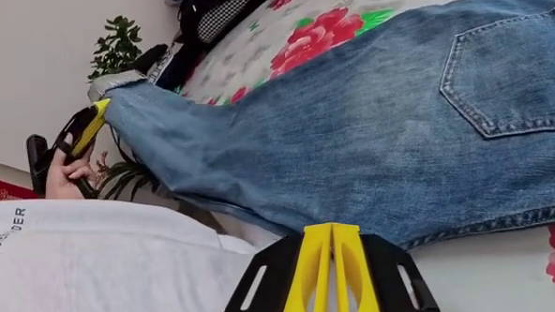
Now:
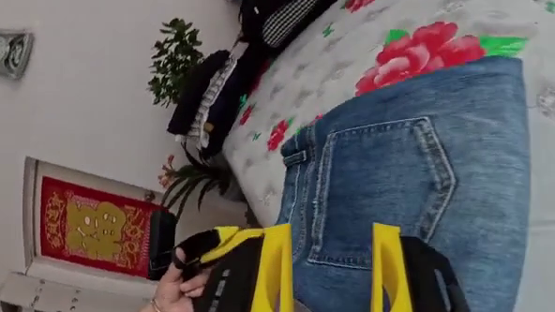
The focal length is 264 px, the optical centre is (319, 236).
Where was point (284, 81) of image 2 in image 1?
[214, 70]
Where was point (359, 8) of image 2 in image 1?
[280, 7]
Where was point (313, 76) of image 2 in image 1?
[238, 61]
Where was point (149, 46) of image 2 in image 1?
[92, 43]
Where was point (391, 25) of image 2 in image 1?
[301, 16]
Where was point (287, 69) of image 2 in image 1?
[217, 60]
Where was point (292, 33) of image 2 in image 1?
[223, 30]
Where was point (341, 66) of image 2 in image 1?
[261, 50]
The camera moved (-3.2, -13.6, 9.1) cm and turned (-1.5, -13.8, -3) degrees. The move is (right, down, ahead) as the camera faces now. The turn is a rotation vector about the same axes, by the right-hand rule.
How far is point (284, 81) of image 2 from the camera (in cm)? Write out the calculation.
Match in image 1: (214, 70)
Lens distortion: too large to triangulate
Depth ≈ 69.1 cm
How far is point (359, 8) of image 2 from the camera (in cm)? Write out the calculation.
Match in image 1: (280, 7)
Lens distortion: too large to triangulate
Depth ≈ 48.6 cm
